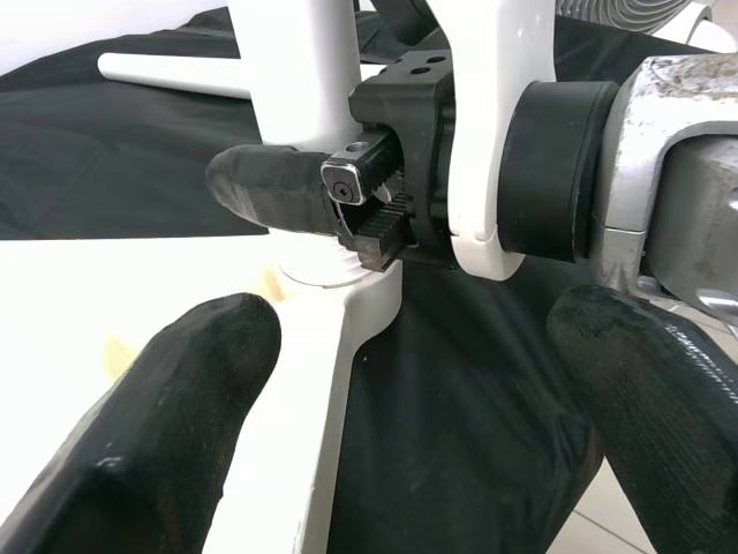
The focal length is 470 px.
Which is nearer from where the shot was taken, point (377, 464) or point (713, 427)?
point (713, 427)

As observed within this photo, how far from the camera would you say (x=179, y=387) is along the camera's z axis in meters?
0.066

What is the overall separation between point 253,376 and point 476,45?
0.266 feet

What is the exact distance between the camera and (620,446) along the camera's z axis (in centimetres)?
7.5

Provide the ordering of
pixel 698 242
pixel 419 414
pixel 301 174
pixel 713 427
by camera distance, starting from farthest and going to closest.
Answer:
pixel 419 414 → pixel 301 174 → pixel 698 242 → pixel 713 427

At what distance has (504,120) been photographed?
0.106 metres

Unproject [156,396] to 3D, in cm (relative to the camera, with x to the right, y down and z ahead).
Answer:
(-2.9, 1.6, 6.3)

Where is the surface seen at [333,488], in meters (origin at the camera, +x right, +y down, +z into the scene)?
(-0.013, 0.073, 0.161)

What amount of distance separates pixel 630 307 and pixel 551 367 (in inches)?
4.85

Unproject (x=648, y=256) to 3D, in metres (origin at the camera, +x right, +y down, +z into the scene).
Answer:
(0.060, -0.004, 0.103)

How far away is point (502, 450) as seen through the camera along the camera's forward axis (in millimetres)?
174

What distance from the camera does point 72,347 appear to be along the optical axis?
19.2 centimetres

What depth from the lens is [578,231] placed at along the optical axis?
10.5 cm

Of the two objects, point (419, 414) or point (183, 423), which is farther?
point (419, 414)

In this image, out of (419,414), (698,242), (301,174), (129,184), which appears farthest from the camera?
(129,184)

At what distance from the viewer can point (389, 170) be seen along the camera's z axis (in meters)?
0.122

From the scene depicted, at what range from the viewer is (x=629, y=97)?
0.093 metres

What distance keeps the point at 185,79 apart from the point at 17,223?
0.180 m

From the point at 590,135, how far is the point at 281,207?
89mm

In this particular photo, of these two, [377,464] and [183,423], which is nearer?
[183,423]

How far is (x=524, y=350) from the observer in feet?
0.666

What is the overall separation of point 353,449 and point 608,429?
114 millimetres

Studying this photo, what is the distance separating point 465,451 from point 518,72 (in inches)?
5.12
